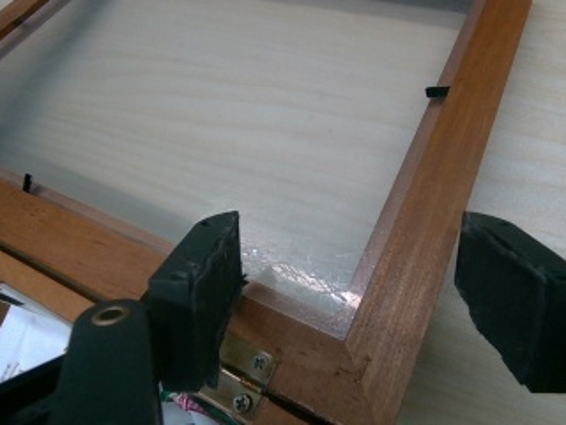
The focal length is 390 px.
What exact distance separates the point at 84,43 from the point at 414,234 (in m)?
0.23

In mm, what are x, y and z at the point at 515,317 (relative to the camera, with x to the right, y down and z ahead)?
(44, 20, 69)

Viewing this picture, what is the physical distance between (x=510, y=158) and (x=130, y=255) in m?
0.14

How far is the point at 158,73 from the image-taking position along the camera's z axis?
21.4 cm

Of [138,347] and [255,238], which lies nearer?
[138,347]

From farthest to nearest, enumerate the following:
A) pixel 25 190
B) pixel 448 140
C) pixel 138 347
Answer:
1. pixel 25 190
2. pixel 448 140
3. pixel 138 347

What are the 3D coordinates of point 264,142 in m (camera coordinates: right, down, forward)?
(-0.008, -0.032, 0.179)

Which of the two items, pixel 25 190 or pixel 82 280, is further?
pixel 25 190

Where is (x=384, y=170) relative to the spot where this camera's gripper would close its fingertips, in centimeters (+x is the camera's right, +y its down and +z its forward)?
(2.4, -2.4, 4.6)

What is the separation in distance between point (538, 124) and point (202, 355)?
15.1 centimetres

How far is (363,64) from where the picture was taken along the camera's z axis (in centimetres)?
17.8

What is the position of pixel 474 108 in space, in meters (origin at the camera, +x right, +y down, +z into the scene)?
(0.063, -0.034, 0.121)

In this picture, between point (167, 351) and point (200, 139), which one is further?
point (200, 139)

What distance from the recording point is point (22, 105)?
0.24m

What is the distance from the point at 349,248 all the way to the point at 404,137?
2.12 inches

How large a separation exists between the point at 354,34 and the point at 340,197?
8.7cm

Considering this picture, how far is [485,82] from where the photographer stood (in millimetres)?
126

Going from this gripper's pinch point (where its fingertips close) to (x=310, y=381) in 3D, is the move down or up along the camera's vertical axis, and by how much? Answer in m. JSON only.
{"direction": "down", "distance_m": 0.034}

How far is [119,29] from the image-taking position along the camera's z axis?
23.7 cm

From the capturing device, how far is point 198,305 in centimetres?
7.0

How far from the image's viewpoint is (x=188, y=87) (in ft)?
0.67

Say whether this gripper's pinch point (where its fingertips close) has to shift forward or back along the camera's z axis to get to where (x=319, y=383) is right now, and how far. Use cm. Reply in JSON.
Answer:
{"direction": "back", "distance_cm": 2.1}

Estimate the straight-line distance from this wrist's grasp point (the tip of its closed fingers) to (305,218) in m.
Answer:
0.05

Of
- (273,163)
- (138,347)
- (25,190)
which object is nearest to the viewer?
(138,347)

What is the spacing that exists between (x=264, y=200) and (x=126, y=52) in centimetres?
13.3

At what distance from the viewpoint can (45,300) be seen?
0.388 feet

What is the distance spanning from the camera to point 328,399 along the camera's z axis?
88mm
